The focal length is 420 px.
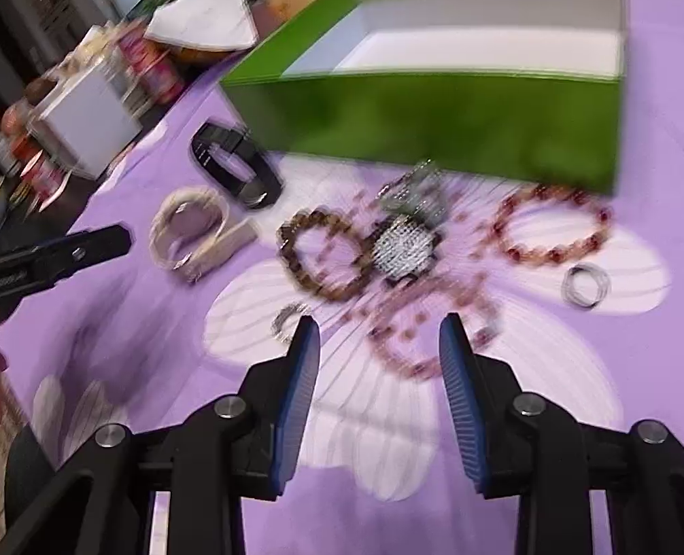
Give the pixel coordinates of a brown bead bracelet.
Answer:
(323, 255)

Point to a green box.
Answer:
(442, 119)

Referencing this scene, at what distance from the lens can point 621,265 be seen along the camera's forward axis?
0.166 m

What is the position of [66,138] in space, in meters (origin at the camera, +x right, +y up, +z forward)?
(-0.360, 0.163, 0.432)

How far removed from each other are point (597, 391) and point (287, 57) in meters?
0.340

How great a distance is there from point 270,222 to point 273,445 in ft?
0.717

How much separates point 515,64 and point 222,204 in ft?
0.808

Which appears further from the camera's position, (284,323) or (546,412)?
(284,323)

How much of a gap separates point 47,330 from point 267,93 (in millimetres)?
301

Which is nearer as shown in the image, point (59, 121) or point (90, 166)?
point (59, 121)

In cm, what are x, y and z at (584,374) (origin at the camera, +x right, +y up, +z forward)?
(9.8, -4.4, 15.0)

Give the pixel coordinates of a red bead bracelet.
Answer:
(551, 225)

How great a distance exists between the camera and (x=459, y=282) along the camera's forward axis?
0.654 ft

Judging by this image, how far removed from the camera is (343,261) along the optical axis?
0.777ft

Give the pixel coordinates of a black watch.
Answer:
(235, 167)

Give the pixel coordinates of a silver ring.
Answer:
(587, 286)

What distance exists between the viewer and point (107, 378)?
260 mm

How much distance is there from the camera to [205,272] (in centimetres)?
27.6

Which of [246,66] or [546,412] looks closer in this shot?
[546,412]

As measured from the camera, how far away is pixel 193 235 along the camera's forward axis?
0.986ft

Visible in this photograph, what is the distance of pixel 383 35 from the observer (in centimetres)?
38.6

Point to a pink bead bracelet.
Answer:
(422, 330)

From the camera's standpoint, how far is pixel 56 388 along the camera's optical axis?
27.6cm
